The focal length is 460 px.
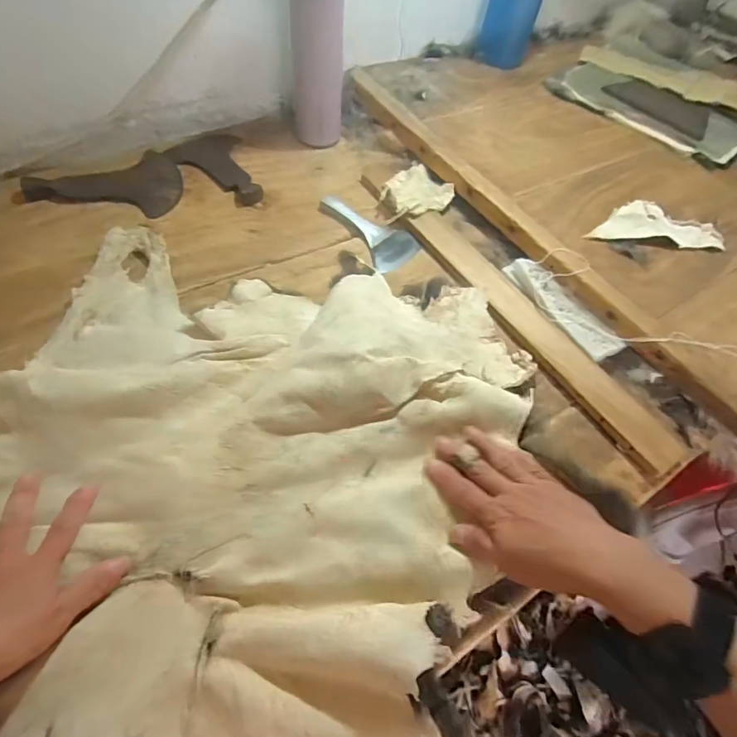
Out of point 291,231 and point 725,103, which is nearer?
point 291,231

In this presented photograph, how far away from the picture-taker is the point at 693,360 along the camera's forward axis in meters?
0.453

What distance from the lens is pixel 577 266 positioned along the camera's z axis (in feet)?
1.720

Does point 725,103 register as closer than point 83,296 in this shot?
No

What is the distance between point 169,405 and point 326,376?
5.42 inches

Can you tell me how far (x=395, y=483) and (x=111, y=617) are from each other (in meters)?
0.220

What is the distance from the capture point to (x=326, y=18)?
0.571 m

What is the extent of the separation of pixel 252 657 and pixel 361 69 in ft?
2.591

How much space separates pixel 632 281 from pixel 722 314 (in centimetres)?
10.0

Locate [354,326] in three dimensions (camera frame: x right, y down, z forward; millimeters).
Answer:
(-13, -38, 430)

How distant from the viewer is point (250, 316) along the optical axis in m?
0.465

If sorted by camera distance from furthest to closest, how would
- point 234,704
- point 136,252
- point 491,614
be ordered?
point 136,252 → point 491,614 → point 234,704

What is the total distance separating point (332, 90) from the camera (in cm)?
63.0

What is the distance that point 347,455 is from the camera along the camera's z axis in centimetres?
39.1

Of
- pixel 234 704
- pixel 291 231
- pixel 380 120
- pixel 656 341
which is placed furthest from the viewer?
pixel 380 120

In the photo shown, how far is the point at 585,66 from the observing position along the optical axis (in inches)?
32.39

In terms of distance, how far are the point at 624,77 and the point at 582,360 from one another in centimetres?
62.5

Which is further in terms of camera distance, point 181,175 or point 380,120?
point 380,120

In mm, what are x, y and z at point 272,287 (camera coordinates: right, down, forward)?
(-104, -87, 507)

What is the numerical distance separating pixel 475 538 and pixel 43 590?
293mm

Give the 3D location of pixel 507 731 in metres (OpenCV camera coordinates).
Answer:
(0.324, 0.850, 1.058)

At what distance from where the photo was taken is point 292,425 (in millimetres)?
392

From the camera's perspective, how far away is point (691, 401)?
0.458 m
